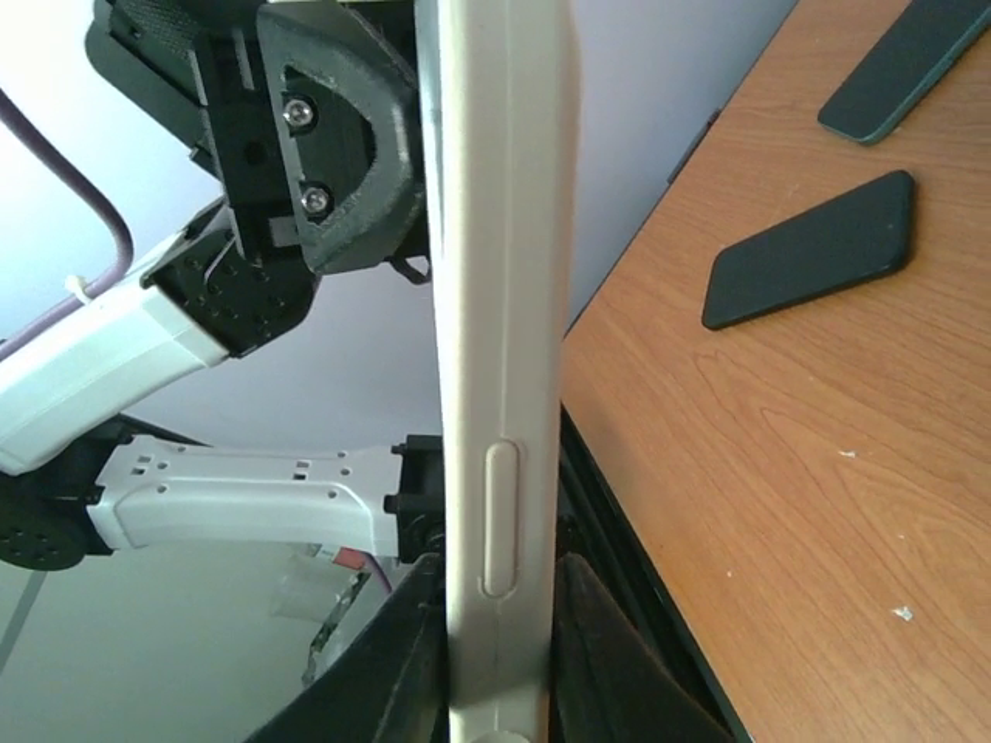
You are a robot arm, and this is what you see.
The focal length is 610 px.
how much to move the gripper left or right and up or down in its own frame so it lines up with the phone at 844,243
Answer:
20.4 cm right; 2.8 cm down
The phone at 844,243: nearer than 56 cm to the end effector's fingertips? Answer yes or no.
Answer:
yes
